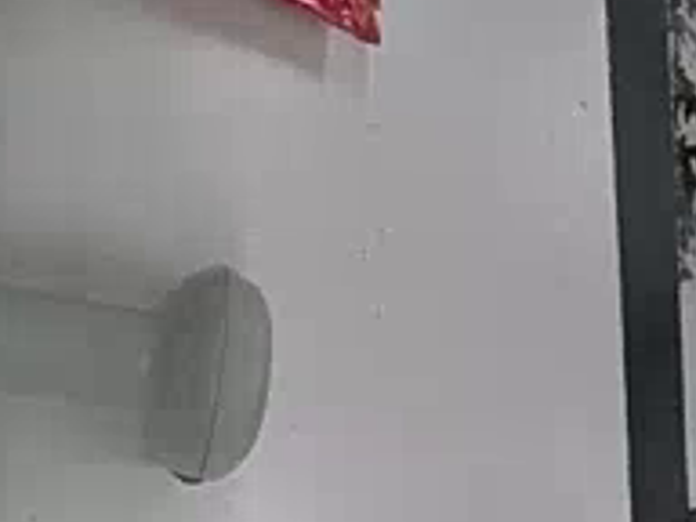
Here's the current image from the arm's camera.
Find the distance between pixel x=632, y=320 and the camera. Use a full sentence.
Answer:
Judging by eye, pixel x=632, y=320 is 206.3 centimetres from the camera.
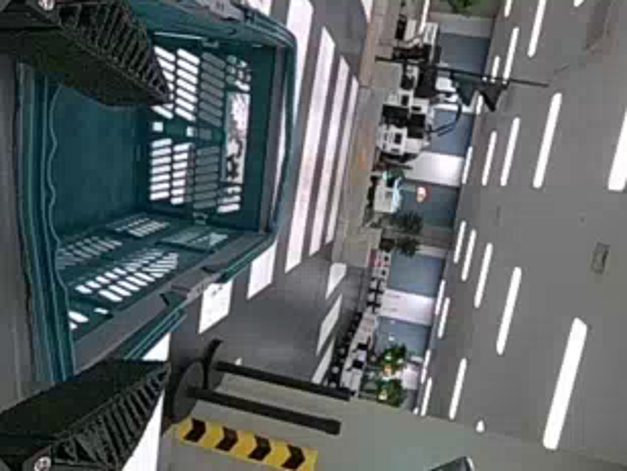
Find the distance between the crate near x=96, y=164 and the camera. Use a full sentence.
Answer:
Judging by eye, the crate near x=96, y=164 is 40.9 centimetres from the camera.
